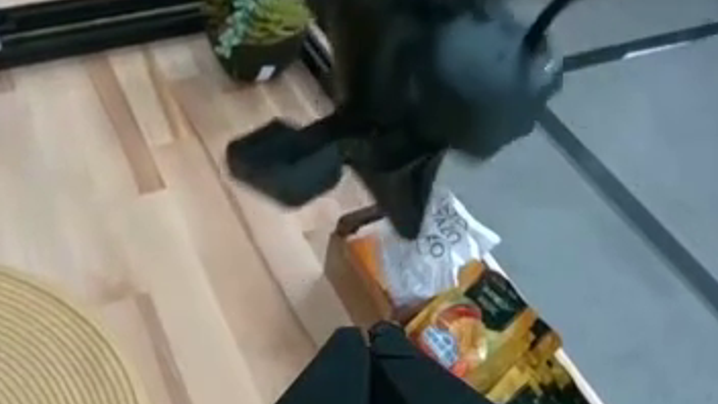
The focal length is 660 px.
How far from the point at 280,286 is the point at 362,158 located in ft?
0.664

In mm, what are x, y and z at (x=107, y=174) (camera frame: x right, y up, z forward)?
(-216, 23, 557)

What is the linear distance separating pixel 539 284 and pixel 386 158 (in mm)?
1367

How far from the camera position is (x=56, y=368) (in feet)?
1.411

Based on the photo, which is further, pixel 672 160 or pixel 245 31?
pixel 672 160

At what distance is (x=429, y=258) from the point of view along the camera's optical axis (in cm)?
45.7

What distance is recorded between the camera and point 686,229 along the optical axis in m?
1.825

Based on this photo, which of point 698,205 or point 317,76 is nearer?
point 317,76

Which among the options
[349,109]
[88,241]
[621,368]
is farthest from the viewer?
[621,368]

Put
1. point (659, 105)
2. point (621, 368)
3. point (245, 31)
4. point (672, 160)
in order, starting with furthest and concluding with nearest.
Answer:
point (659, 105) > point (672, 160) > point (621, 368) > point (245, 31)

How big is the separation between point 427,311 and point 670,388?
124.4 centimetres

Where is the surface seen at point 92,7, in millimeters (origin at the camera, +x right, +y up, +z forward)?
(-277, 202, 686)

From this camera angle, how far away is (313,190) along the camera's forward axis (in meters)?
0.305

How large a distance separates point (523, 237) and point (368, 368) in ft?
5.518

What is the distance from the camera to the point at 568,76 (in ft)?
7.309

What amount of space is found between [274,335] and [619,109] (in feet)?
6.299

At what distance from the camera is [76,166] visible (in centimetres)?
55.9

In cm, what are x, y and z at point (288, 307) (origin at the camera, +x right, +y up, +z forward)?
(-5.4, -7.9, 49.6)

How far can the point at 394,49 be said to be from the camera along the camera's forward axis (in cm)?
30.6

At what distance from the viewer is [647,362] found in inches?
59.47

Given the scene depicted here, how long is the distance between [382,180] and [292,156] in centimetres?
6.8

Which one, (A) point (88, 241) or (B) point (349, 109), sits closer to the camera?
(B) point (349, 109)

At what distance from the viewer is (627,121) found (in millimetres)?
2111
